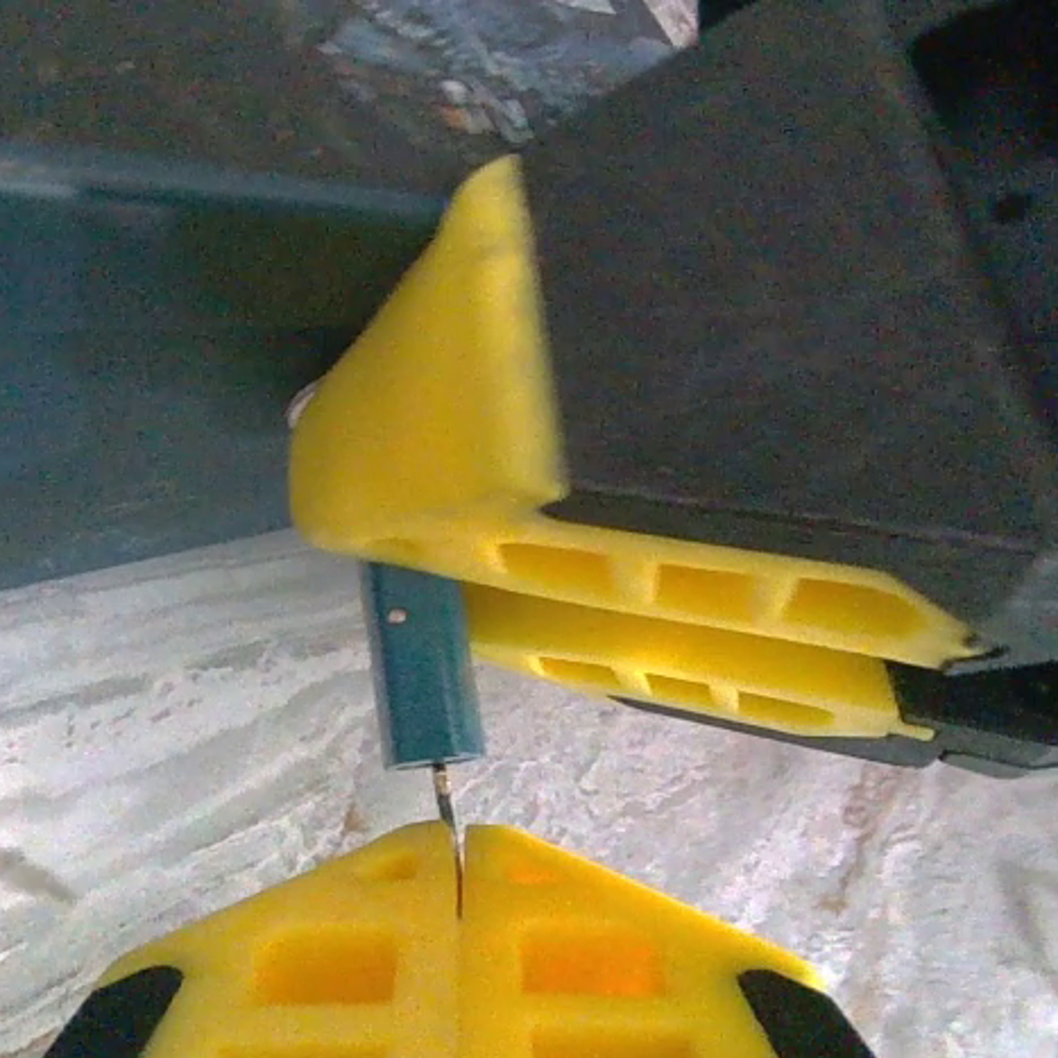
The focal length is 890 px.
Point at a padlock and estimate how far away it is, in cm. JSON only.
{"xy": [427, 671], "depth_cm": 9.1}
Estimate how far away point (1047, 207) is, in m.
0.070
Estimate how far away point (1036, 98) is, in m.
0.073
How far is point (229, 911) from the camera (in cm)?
7.2
